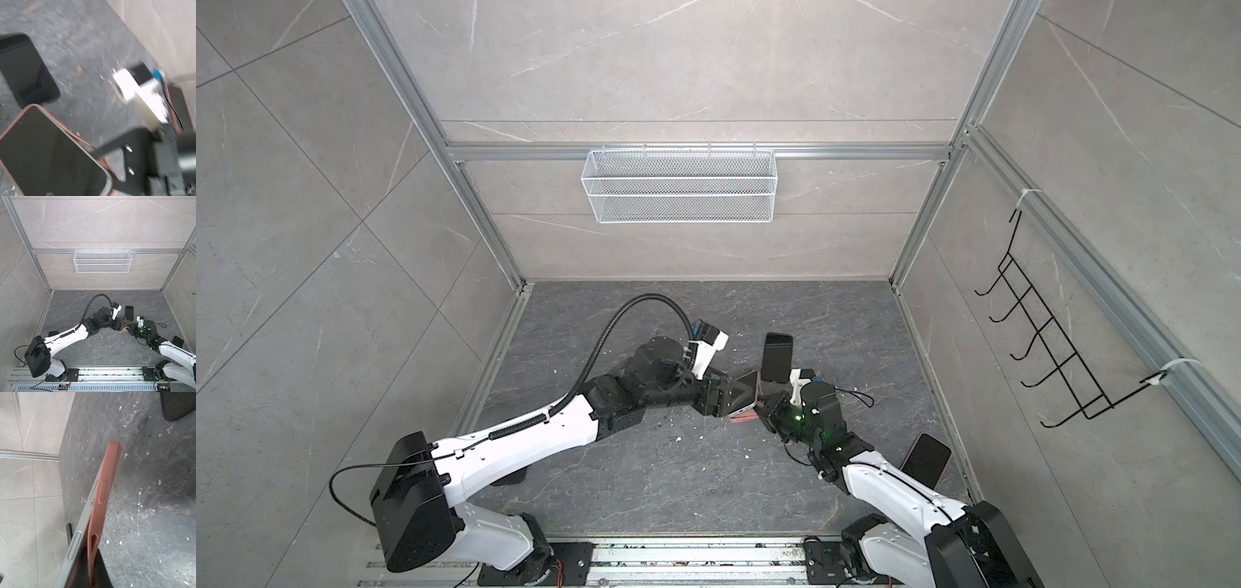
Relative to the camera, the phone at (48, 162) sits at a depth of 0.183 m.
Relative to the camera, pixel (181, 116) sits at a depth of 0.481 m.
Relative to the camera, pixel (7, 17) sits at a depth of 0.407 m.
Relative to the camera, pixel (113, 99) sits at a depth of 0.422 m.
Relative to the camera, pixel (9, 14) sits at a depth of 0.413 m.
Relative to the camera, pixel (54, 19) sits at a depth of 0.464 m.
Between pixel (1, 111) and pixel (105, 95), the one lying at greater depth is pixel (105, 95).
